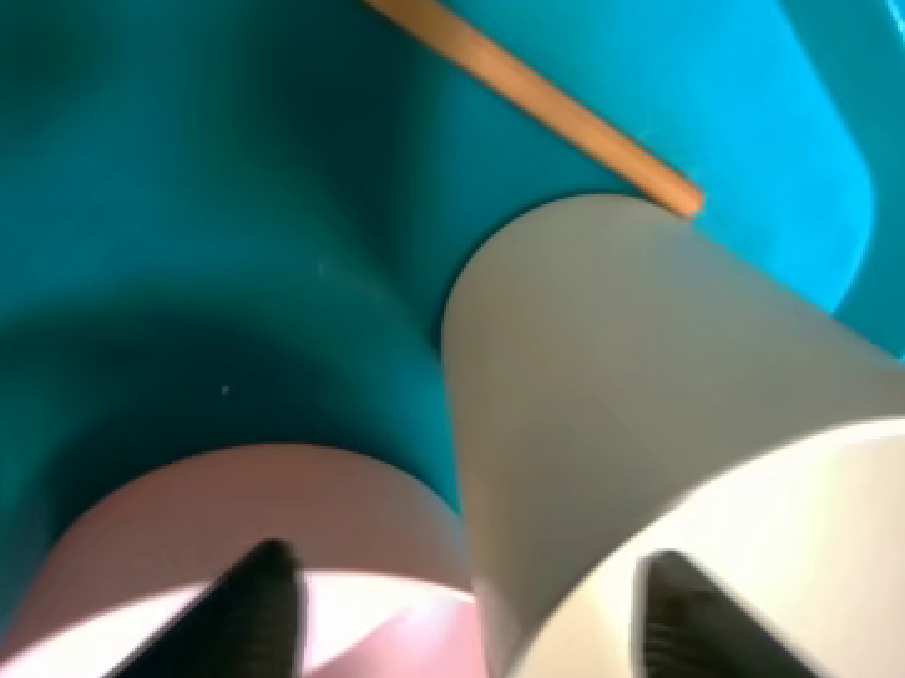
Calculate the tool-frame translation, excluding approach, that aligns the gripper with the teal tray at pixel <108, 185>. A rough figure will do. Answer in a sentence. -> Go 6 cm to the left and 3 cm up.
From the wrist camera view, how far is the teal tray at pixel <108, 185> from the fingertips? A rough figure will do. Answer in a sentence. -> I estimate 9 cm.
